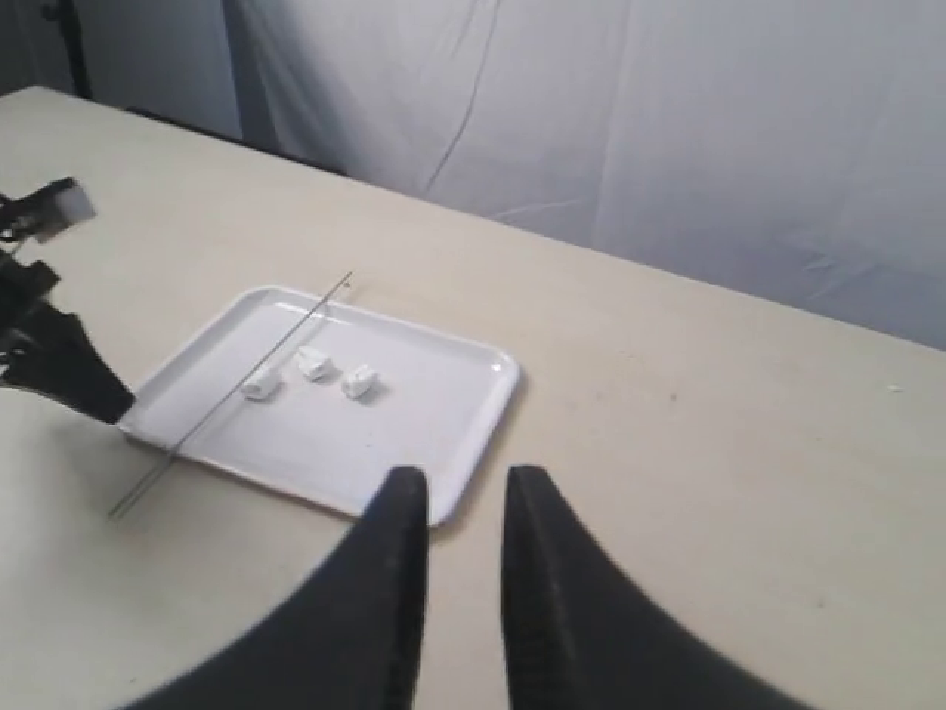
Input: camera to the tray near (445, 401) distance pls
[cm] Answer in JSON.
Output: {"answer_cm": 56.1}
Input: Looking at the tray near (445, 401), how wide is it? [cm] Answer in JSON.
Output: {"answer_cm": 25.7}
